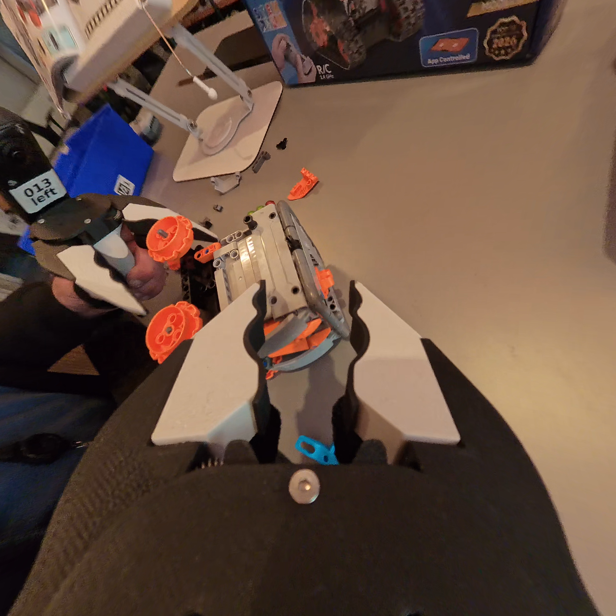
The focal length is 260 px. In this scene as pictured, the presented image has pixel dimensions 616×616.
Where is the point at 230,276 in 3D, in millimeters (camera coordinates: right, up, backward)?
(-52, 21, -174)

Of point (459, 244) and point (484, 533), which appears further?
point (459, 244)

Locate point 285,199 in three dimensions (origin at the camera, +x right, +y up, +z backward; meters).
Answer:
(-0.029, 0.140, -0.332)

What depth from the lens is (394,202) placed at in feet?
0.826

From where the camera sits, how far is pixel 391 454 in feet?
0.216

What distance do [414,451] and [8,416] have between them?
39.5cm

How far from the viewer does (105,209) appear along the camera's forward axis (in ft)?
0.834

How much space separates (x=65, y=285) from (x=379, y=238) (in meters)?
0.348

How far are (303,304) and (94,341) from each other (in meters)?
0.450

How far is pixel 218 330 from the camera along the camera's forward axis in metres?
0.095

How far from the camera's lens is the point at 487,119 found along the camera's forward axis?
230mm

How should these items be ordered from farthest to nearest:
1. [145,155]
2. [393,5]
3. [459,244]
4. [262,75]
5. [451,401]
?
1. [145,155]
2. [262,75]
3. [393,5]
4. [459,244]
5. [451,401]

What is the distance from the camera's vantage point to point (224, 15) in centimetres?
154.1

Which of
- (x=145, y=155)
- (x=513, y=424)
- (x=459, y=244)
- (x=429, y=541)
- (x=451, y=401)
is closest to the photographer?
(x=429, y=541)

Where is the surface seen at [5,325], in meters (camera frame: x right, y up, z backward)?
(-0.371, -0.022, -0.317)

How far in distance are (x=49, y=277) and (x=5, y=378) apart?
519.6 cm

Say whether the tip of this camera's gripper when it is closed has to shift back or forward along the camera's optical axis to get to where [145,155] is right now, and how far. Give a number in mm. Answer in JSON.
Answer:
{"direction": "forward", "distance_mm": 417}

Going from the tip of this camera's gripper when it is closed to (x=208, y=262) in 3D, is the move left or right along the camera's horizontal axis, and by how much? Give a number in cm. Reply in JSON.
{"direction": "left", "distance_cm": 8.0}

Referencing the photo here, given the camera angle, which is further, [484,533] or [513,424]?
[513,424]

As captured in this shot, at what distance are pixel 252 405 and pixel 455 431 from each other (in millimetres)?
51

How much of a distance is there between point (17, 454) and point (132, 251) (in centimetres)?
21.4

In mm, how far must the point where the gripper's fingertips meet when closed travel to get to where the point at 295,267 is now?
18

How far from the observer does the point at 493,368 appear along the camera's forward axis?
0.578 feet

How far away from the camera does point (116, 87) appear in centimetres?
37.2

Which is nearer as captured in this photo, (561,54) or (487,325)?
(487,325)

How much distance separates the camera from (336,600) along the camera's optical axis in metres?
0.037

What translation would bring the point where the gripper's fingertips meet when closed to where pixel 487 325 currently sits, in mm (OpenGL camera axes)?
(128, -27, -33)
